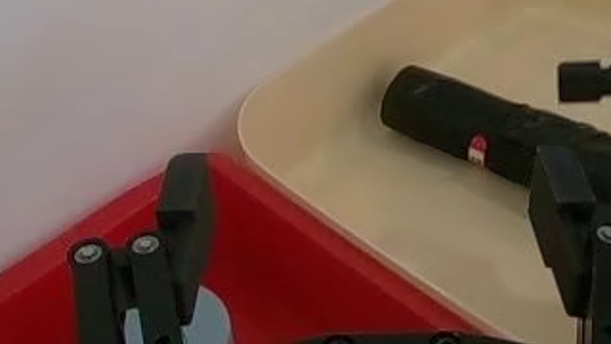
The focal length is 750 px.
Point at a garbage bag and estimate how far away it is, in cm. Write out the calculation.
Position in the image: (508, 142)
Endpoints: (498, 174), (522, 103)
Span in the image = √((522 − 498)² + (174 − 103)²) = 75 px
Real span ≈ 5.0 cm
Depth = focal length × real span / span in the image = 750 × 5.0 / 75 = 50.0 cm
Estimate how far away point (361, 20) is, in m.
0.506
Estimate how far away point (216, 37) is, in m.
0.407
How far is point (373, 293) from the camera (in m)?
0.343
